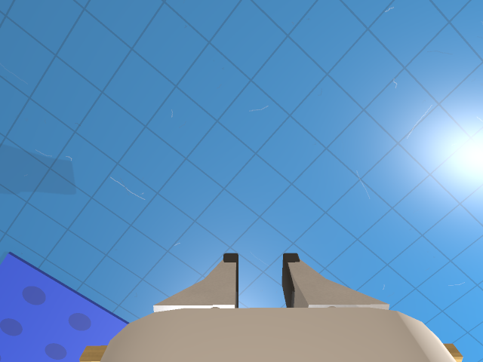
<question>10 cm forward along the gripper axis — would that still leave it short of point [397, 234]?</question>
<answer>No</answer>
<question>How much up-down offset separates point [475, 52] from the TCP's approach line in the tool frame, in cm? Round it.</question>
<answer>up 10</answer>
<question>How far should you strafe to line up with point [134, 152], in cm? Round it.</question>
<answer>left 8</answer>
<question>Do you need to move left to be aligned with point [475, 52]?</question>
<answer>No</answer>
